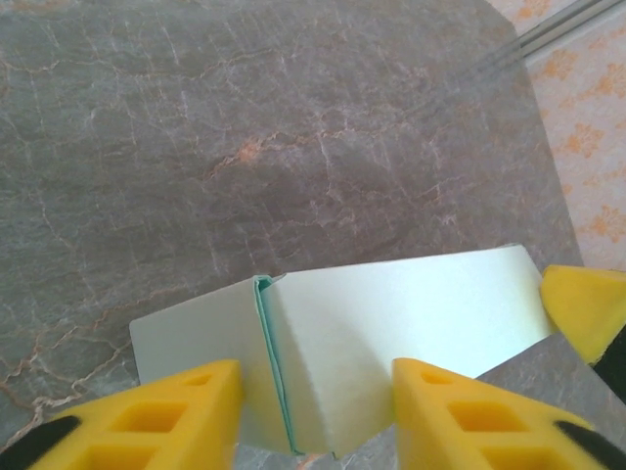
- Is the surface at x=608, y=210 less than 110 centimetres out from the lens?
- yes
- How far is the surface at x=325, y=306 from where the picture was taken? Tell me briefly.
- Around 9.3 centimetres.
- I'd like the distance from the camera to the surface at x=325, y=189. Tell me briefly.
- Around 25.5 centimetres.
